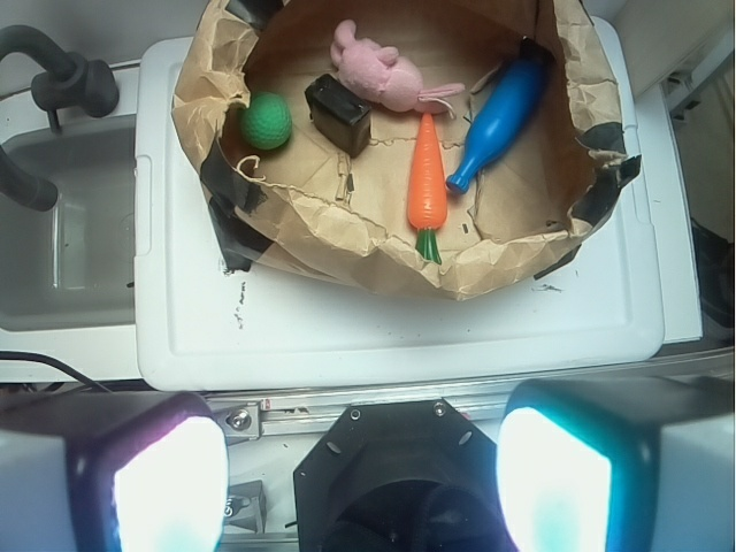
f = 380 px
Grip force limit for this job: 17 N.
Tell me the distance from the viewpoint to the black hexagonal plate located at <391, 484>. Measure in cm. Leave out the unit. 19.2
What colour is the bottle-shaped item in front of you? Blue
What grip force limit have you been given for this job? 17 N
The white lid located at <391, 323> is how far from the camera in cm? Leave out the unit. 28.7
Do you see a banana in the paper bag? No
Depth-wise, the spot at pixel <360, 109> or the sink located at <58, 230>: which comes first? spot at pixel <360, 109>
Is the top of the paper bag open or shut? Open
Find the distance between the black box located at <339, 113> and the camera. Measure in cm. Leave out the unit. 25.3
